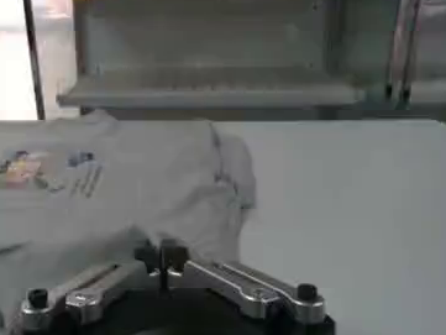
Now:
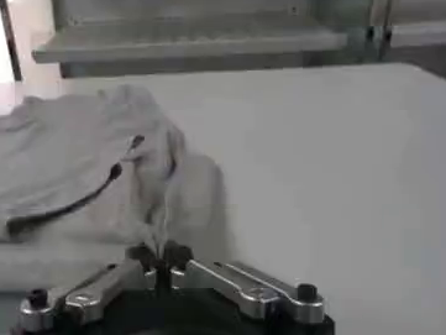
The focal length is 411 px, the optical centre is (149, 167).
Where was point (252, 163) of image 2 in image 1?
[297, 213]
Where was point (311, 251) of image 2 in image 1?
[374, 305]
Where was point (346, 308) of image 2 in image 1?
out of view
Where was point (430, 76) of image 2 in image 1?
out of view
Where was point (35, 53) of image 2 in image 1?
[59, 98]
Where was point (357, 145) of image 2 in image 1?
[400, 198]
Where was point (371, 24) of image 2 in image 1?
[390, 81]
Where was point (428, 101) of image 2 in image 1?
out of view
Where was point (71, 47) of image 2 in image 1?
[93, 93]
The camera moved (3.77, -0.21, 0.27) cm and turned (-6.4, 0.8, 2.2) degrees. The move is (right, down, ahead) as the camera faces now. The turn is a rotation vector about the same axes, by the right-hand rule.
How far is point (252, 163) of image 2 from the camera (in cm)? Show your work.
In image 1: (297, 213)
Lens distortion: small
Without the rotation = (297, 213) rotated by (6.4, -0.8, -2.2) degrees = (291, 161)
Parallax in x = 291 - 252 = 39 px
Pixels from centre = 291 - 149 = 142 px
Depth = (focal length · move right - pixels from centre · move ahead) / parallax = (411 · 3.77 - 142 · 0.27) / 39 = (1549.47 - 38.34) / 39 = 1511.13 / 39 = 38.7 cm
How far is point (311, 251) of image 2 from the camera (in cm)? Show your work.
In image 1: (374, 305)
Lens distortion: small
Without the rotation = (374, 305) rotated by (6.4, -0.8, -2.2) degrees = (364, 247)
Parallax in x = 364 - 311 = 53 px
Pixels from centre = 364 - 149 = 215 px
Depth = (focal length · move right - pixels from centre · move ahead) / parallax = (411 · 3.77 - 215 · 0.27) / 53 = (1549.47 - 58.05) / 53 = 1491.42 / 53 = 28.1 cm
